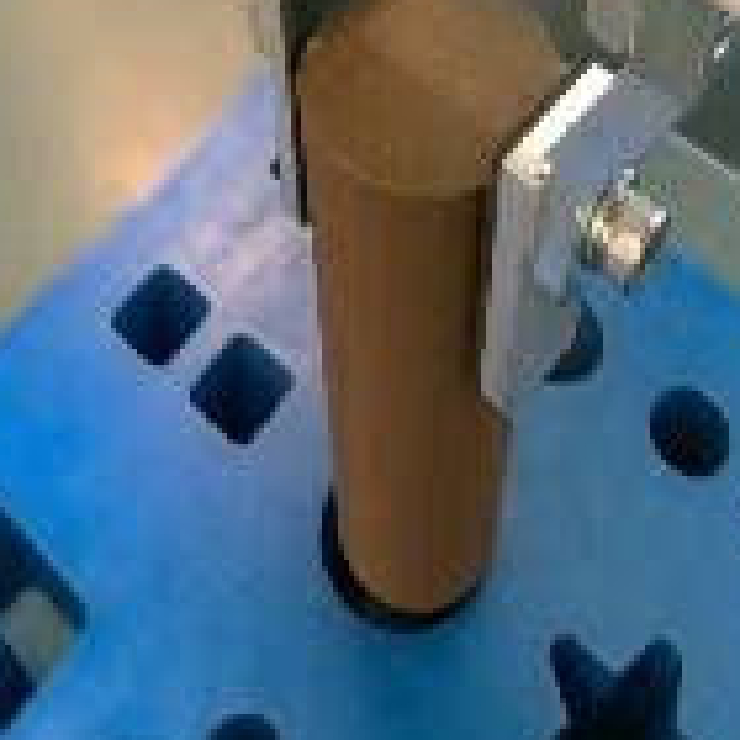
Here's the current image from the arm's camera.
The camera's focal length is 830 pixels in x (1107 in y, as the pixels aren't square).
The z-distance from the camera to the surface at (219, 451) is 0.22 meters.
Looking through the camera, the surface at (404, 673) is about 0.20 meters away.
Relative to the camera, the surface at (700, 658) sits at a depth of 0.20 meters.
